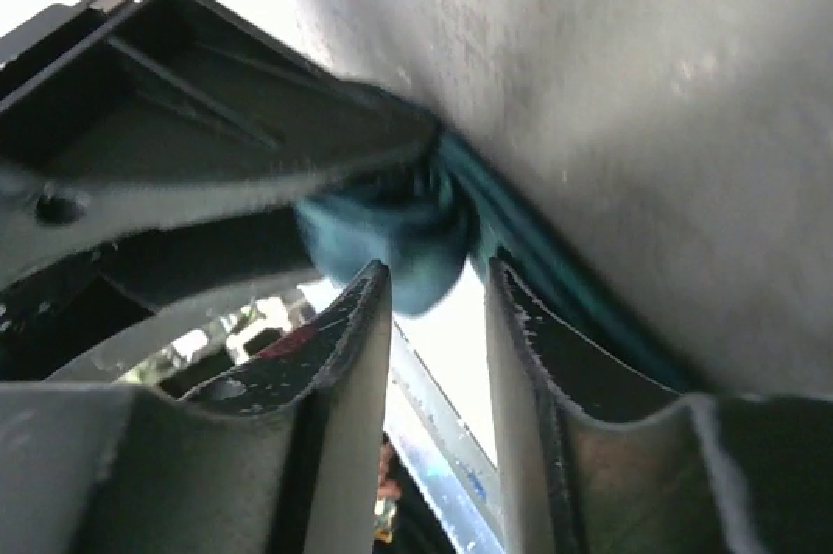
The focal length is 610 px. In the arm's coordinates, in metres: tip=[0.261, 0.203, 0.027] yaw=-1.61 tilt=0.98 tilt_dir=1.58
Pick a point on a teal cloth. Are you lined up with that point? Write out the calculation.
Teal cloth: pixel (442, 213)
Spot straight below the gripper: (439, 271)
Offset right in the image: about -0.007 m
Offset up in the image: about 0.010 m
Image right, in the arm's axes = (cos(yaw), sin(yaw)) = (cos(-1.61), sin(-1.61)) = (-0.039, -0.999)
Image up, in the arm's axes = (-sin(yaw), cos(yaw)) = (0.999, -0.039)
Move = offset right * image right + offset up * image up = -0.007 * (-0.039, -0.999) + 0.010 * (0.999, -0.039) = (0.010, 0.007) m
Goal = tip + move = (0.261, 0.203) + (0.010, 0.007) = (0.271, 0.210) m
Distance to move = sqrt(0.010^2 + 0.007^2) = 0.012 m
Lined up (within 0.02 m)? 0.012 < 0.02, so yes
